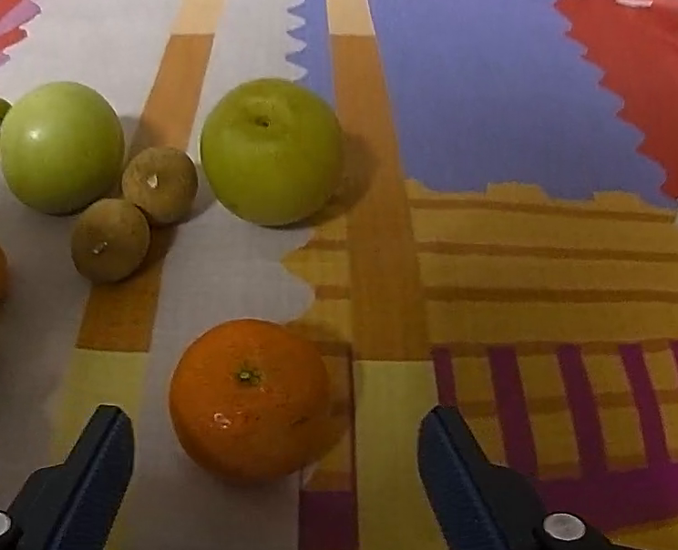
Question: Which is closest to the camera between the spot at (488,151) and the spot at (348,260)?
Answer: the spot at (348,260)

Question: Checking: how far is the spot at (598,315) from my camera right now?
Answer: 187 millimeters

Question: Need depth of the spot at (478,150) from the camera.
Answer: 235 millimeters

Question: Give the depth of the spot at (5,524) relative to the camera.
Answer: 68 millimeters

Question: The spot at (5,524) from the spot at (632,533), distance?
Answer: 161 millimeters

Question: Tell me how far into the scene the spot at (632,533) sits, measured from the camera.
Answer: 139 millimeters

Question: How far does the camera sit from the spot at (58,492)?
Answer: 80 millimeters

Question: What is the Euclidean distance between the spot at (598,315) and the spot at (58,492)?
Answer: 177 millimeters

